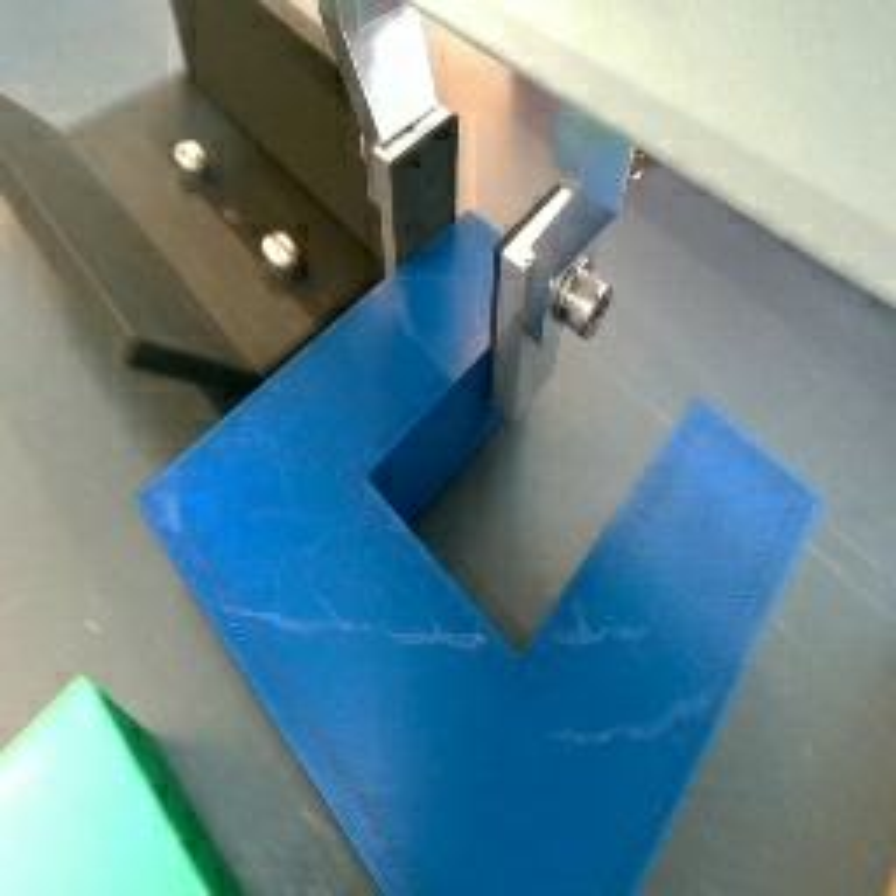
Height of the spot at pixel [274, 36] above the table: 0.043 m
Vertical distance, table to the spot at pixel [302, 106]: 0.032 m
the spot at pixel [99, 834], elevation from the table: 0.030 m
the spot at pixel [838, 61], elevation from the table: 0.103 m
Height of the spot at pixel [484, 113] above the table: 0.000 m
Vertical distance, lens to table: 0.128 m
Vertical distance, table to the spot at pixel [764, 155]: 0.095 m
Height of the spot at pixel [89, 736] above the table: 0.030 m
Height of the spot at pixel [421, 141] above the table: 0.051 m
